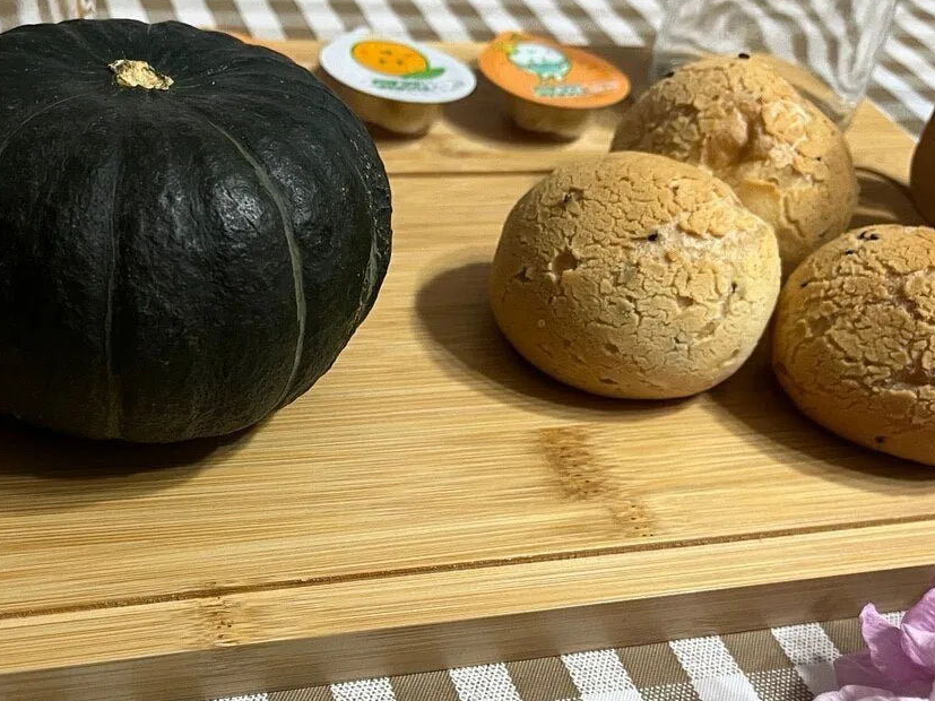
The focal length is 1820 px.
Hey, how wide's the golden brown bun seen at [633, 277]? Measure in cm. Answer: approx. 6.9 centimeters
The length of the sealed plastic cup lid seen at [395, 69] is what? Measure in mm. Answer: approx. 49 millimeters
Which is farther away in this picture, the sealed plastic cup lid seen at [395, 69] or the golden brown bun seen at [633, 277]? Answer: the sealed plastic cup lid
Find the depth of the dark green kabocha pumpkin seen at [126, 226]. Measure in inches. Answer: approx. 15.0 inches
